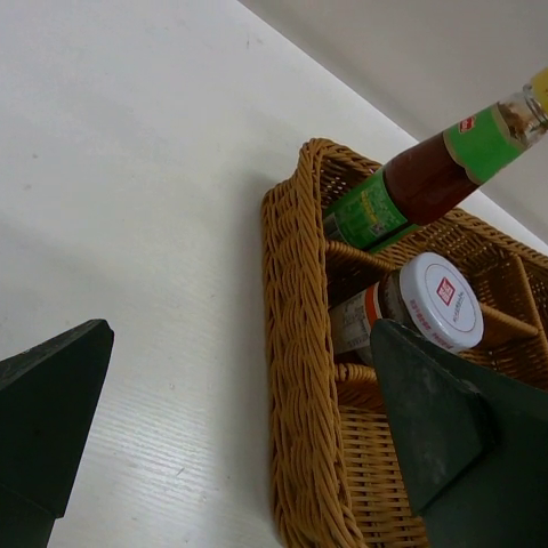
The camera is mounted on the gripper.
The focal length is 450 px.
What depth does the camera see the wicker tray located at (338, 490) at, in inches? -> 8.4 in
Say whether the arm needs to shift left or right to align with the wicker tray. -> right
